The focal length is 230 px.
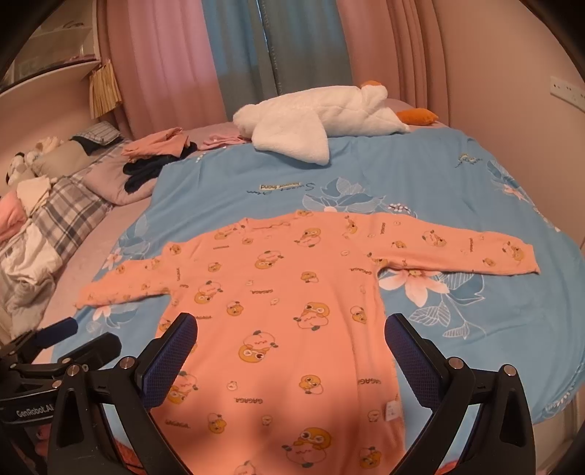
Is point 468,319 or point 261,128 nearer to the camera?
point 468,319

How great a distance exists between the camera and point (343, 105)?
574mm

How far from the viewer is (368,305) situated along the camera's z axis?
0.269m

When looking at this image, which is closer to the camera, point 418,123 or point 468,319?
point 468,319

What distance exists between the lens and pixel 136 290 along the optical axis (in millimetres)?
373

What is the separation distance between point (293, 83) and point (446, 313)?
1401 millimetres

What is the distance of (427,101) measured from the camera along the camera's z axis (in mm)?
1073

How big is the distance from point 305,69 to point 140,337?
1.466m

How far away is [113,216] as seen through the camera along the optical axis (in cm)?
73.3

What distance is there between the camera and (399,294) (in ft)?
0.922

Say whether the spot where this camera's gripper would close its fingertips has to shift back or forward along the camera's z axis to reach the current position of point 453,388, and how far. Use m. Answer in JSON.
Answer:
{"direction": "back", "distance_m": 0.080}

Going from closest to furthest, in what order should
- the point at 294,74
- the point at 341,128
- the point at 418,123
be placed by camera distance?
the point at 341,128 < the point at 418,123 < the point at 294,74

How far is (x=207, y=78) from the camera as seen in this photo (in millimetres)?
1079

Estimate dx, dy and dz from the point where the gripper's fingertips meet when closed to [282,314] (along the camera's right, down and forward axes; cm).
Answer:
(-1.4, 4.8, 16.3)

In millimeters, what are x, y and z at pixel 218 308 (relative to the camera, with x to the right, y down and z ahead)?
(-110, 85, 318)

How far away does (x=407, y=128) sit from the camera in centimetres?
63.4

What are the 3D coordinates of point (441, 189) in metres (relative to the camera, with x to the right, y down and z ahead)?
(0.357, -0.147, 0.440)

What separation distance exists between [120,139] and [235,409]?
67.54 inches

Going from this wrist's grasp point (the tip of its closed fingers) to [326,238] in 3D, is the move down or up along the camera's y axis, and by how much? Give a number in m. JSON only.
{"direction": "up", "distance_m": 0.058}

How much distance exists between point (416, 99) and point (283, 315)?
155.5 centimetres

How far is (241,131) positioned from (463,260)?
2.551 ft

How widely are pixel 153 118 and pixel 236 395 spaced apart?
5.792 feet

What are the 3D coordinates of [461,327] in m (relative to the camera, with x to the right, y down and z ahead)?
(0.219, 0.098, 0.218)

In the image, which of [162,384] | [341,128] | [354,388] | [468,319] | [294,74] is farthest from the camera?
[294,74]

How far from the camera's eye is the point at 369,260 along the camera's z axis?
326 millimetres

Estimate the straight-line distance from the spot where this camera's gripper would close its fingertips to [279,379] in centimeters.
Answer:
14.4

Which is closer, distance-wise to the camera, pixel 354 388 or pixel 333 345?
pixel 354 388
